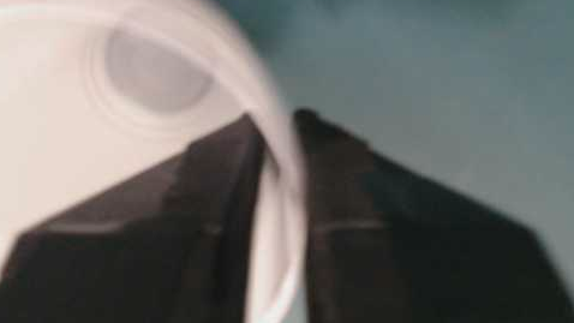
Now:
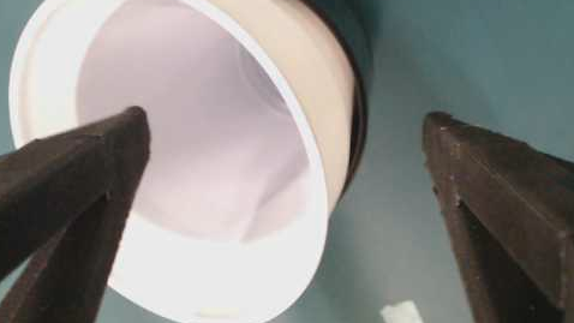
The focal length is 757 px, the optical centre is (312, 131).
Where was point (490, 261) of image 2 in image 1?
on the gripper
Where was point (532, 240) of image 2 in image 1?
on the gripper
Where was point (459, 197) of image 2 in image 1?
on the gripper
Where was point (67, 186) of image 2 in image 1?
on the gripper
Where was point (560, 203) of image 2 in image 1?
on the gripper
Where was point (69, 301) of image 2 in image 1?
on the gripper
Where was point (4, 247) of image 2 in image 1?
on the gripper
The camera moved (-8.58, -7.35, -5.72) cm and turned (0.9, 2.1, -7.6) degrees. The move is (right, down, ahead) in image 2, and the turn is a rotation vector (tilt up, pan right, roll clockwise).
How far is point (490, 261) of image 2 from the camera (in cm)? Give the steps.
Match in image 1: it moves with the camera, so can't triangulate
Depth ≈ 10.3 cm
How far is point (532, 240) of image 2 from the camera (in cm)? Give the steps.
Match in image 1: it moves with the camera, so can't triangulate
Depth ≈ 7.6 cm
